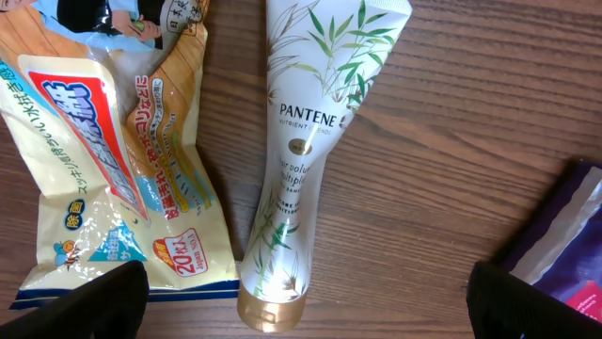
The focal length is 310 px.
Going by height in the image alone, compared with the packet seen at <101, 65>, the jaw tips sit lower.
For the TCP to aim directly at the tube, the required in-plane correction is 2 cm to the right and 6 cm up.
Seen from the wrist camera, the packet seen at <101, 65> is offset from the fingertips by 9 cm to the left.
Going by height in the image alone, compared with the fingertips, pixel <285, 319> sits lower.
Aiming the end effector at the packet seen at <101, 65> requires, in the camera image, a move up.
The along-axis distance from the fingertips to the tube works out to 10 cm.
